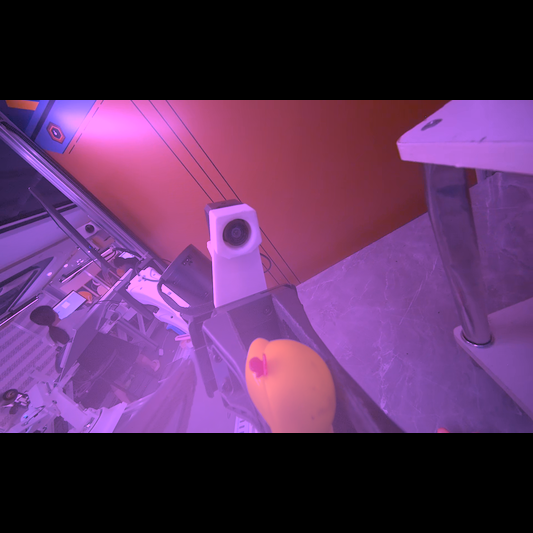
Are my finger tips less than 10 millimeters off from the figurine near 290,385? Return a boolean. False
